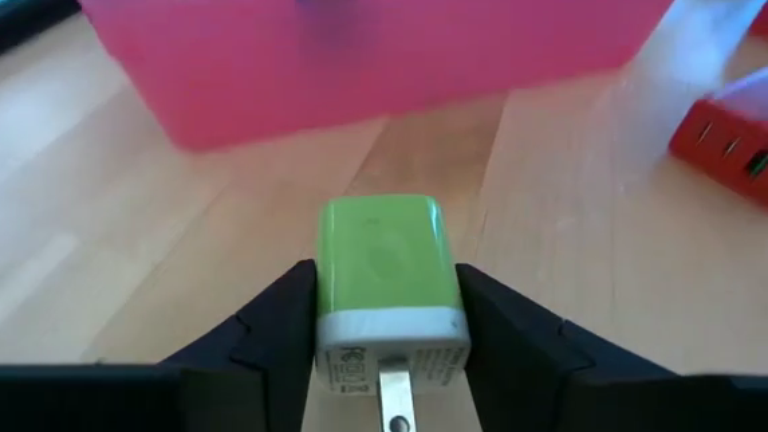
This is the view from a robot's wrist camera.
width of the green-and-white plug block at pixel (390, 313)?
1. 2.9 centimetres
2. 4.4 centimetres
3. 6.8 centimetres
4. 1.9 centimetres
Answer: 1.
Along the viewing direction, how far away is the green-and-white plug block at pixel (390, 313)?
1. 4.8 centimetres
2. 2.7 centimetres
3. 15.5 centimetres
4. 8.7 centimetres
Answer: 4.
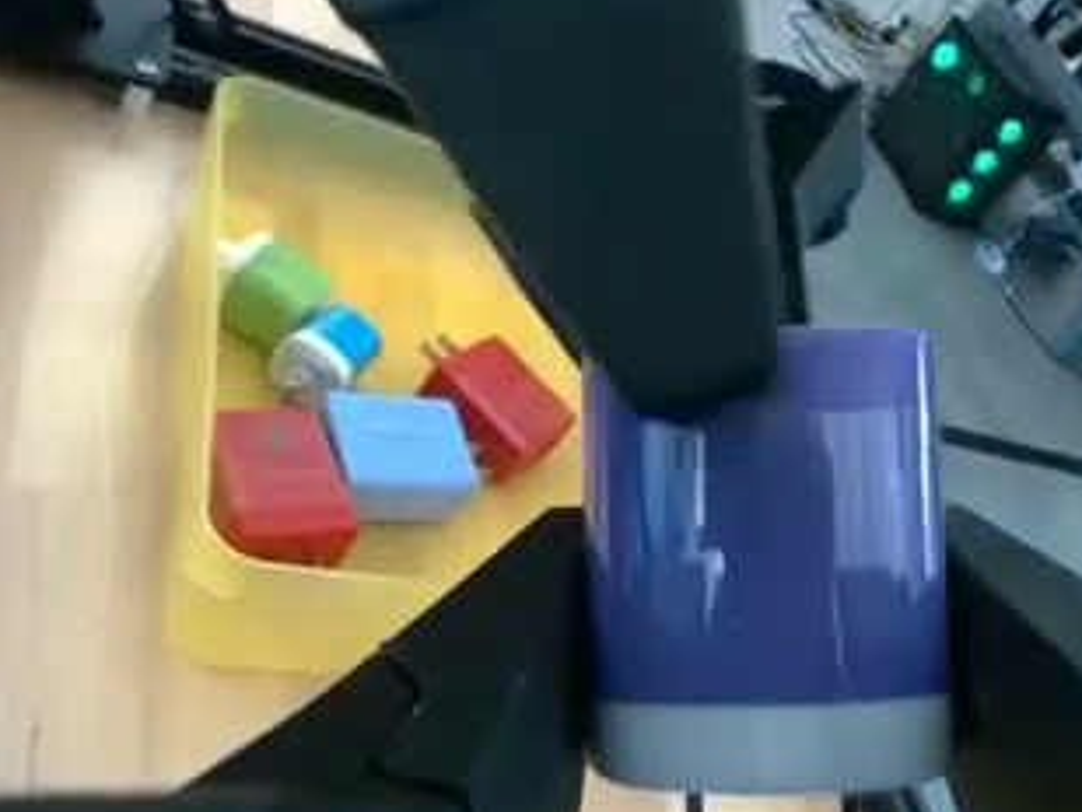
width of the lilac plug-shaped charger block at pixel (761, 509)?
1. 2.8 centimetres
2. 1.6 centimetres
3. 1.0 centimetres
4. 0.6 centimetres
Answer: 1.
Along the viewing direction, how far away is the yellow plastic tray at pixel (320, 176)?
1. 54.0 centimetres
2. 107.0 centimetres
Answer: 1.
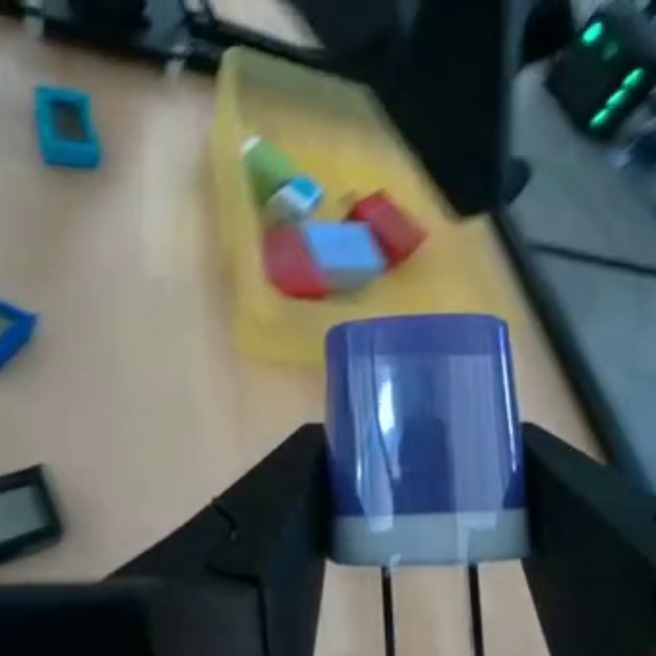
Along the viewing direction, how far away is the bright blue block at pixel (341, 242)?
1. 97.4 centimetres
2. 45.2 centimetres
3. 142.9 centimetres
4. 66.4 centimetres
Answer: 2.
